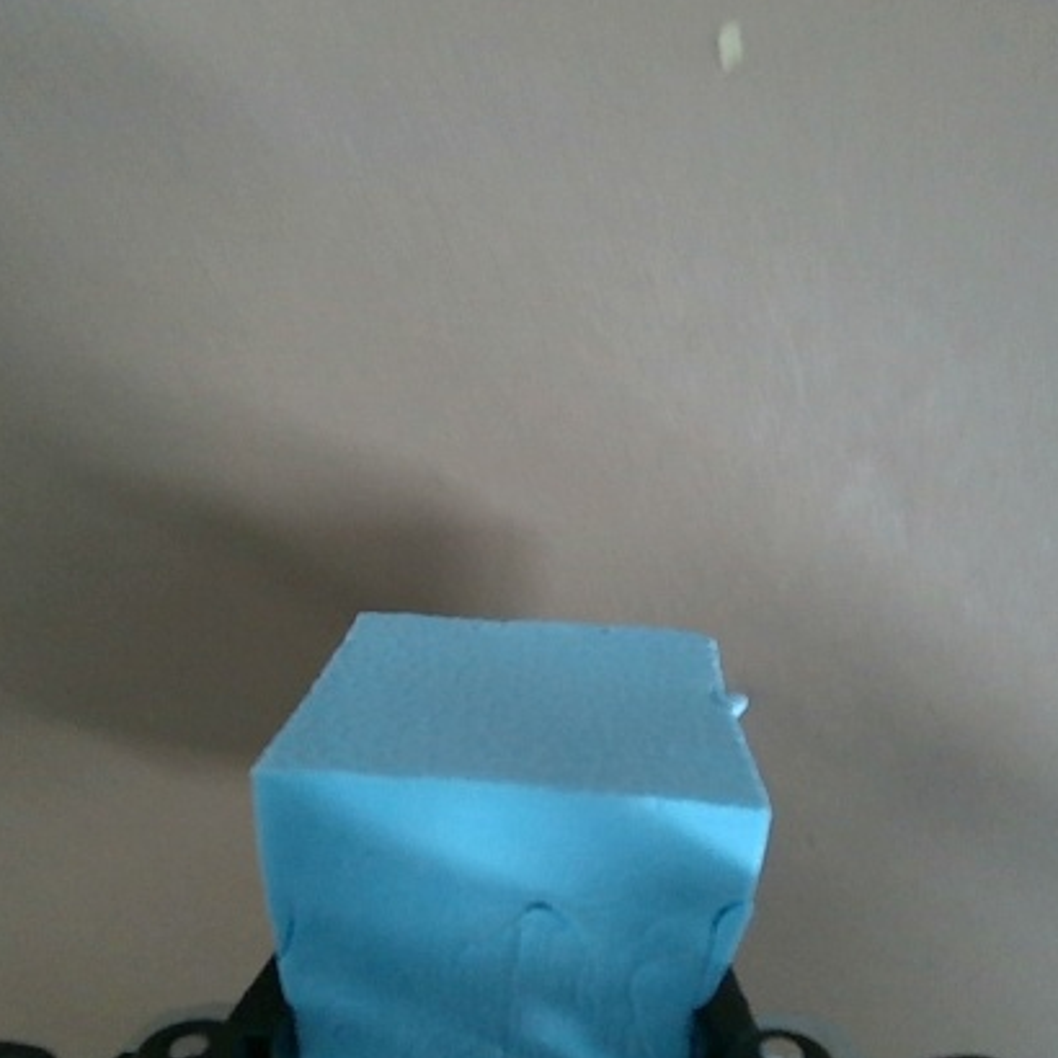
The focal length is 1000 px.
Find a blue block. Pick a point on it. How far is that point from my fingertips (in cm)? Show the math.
Where the fingertips would meet: pixel (507, 1000), depth ≈ 16.4 cm
Blue block: pixel (514, 816), depth ≈ 11.3 cm
Forward = object depth - fingertip depth = 11.3 - 16.4 = -5.1 cm
Right of the fingertips ≈ 0.4 cm
Down from the fingertips ≈ -4.0 cm
Total distance = √(forward² + right² + down²) = √((-5.1)² + 0.4² + (-4.0)²) = 6.5 cm
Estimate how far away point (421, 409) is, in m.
0.202
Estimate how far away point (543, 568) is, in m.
0.219
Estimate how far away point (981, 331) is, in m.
0.217
